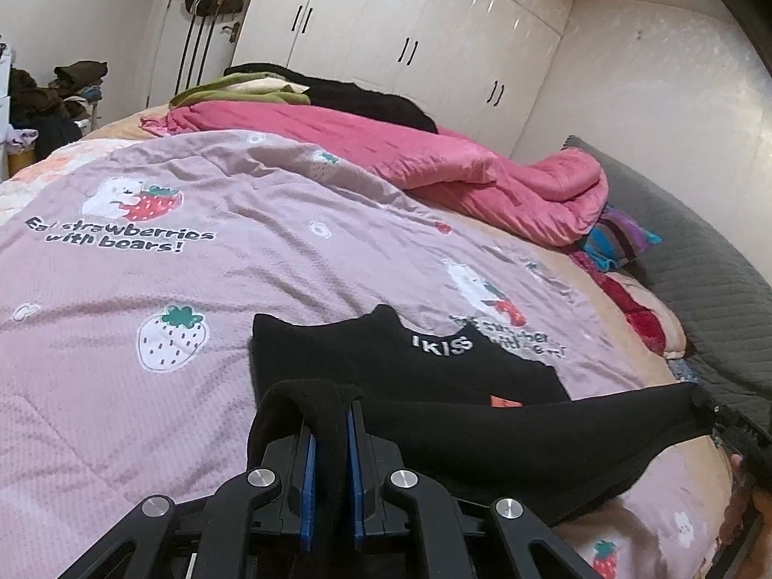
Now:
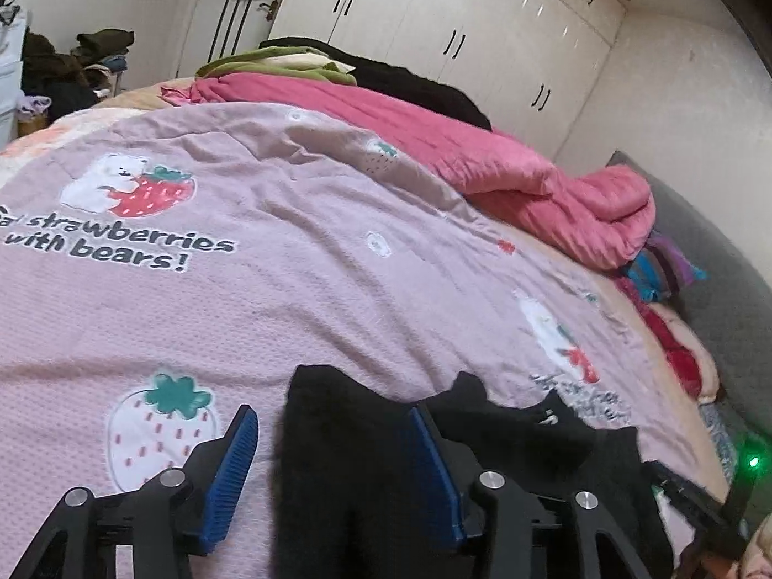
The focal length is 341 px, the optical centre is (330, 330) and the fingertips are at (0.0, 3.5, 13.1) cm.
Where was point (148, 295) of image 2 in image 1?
[157, 266]
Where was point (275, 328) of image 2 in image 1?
[242, 281]
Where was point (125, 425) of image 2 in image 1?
[149, 333]
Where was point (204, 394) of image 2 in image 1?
[198, 316]
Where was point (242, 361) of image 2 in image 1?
[222, 298]
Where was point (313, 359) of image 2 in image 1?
[268, 298]
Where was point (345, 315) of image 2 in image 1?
[291, 273]
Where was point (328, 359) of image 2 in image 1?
[278, 298]
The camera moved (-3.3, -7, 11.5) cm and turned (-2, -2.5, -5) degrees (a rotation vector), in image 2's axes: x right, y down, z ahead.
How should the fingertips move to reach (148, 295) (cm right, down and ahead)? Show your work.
Same point in image 1: (157, 266)
Lens distortion: too large to triangulate
Depth by eye ≈ 21.3 cm
Right of the camera ≈ -12.7 cm
Down from the camera ≈ -2.5 cm
From the fingertips = (right, down, depth) − fingertips = (-12.7, -2.5, 21.3) − (0.0, 3.5, 13.1) = (-12.7, -6.0, 8.2) cm
Would the fingertips close on that exact spot? no
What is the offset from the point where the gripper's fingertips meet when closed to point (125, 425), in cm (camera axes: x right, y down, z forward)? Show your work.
Same point in image 1: (149, 333)
Lens distortion: too large to triangulate
Depth by eye ≈ 15.1 cm
Right of the camera ≈ -10.8 cm
Down from the camera ≈ 5.0 cm
From the fingertips = (right, down, depth) − fingertips = (-10.8, 5.0, 15.1) − (0.0, 3.5, 13.1) = (-10.8, 1.5, 2.0) cm
Would the fingertips close on that exact spot? no
